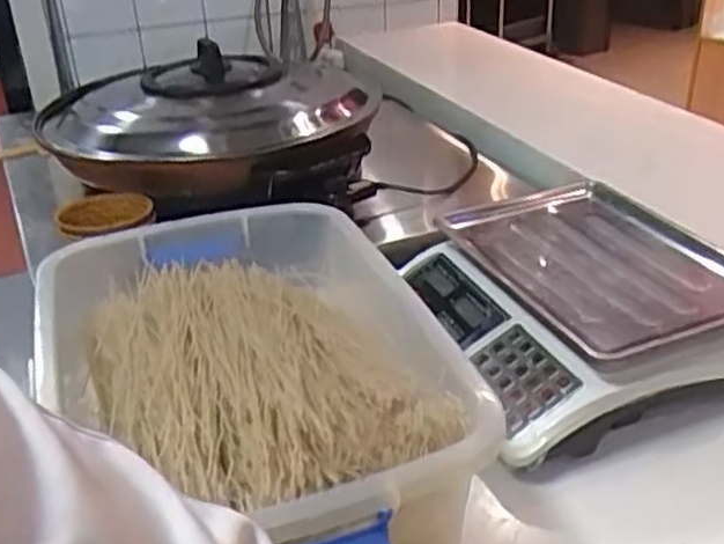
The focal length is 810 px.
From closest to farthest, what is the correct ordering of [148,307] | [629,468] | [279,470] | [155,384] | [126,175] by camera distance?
[279,470], [155,384], [148,307], [629,468], [126,175]

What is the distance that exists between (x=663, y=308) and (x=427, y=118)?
32.22 inches

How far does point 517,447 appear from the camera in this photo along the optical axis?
0.717 m

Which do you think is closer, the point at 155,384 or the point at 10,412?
the point at 10,412

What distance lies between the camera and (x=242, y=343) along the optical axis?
0.590m

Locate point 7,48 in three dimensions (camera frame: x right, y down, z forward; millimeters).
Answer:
(-739, -467, 1713)

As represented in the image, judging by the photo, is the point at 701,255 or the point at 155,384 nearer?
the point at 155,384

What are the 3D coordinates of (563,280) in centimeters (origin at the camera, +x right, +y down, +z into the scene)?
(21.4, 0.9, 85.1)

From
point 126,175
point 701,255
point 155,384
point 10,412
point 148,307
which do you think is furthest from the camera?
point 126,175

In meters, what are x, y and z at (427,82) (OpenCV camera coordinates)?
(0.126, -0.365, 1.561)

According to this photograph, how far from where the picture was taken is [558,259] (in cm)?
87.5

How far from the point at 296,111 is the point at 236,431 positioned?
30.61 inches

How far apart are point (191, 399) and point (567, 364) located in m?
0.374

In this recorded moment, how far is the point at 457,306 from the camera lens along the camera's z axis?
34.47 inches

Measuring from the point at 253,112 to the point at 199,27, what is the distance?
2.308 ft

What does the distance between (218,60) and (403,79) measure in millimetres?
494

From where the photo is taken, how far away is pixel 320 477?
484mm

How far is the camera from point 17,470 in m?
0.270

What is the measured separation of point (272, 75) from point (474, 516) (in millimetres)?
784

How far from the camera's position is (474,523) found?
2.336ft

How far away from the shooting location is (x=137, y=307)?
0.667 m

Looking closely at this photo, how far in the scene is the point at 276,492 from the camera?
46.3cm

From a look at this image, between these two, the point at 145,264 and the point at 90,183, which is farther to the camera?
the point at 90,183
